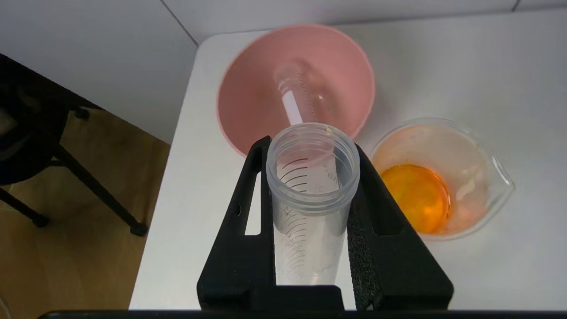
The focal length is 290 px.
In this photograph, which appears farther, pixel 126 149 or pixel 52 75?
pixel 126 149

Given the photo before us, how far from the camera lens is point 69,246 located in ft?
4.219

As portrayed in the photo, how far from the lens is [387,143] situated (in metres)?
0.301

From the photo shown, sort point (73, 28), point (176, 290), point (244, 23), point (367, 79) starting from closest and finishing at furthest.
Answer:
point (367, 79) → point (176, 290) → point (244, 23) → point (73, 28)

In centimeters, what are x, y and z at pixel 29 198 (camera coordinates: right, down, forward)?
(-129.2, 21.2, 145.2)

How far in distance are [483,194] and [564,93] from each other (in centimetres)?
12.9

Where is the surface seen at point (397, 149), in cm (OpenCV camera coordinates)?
(12.3, -0.8, 29.9)

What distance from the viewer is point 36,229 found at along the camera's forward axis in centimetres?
137.4

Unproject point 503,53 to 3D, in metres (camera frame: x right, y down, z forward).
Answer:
(0.237, -0.110, 0.300)

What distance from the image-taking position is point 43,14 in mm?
407

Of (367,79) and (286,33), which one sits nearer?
(367,79)

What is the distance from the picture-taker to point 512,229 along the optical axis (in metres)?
0.253

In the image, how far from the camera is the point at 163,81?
55.4 centimetres

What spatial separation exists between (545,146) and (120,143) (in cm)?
152.7

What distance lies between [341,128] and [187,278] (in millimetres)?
240

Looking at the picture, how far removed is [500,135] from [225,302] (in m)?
0.318

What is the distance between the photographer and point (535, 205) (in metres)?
0.254

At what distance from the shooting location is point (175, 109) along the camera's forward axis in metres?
0.683

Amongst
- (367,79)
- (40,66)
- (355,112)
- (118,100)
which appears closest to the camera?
(367,79)

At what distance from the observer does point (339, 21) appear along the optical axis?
35.9 centimetres

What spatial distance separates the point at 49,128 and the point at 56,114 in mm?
49

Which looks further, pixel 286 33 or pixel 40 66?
pixel 40 66
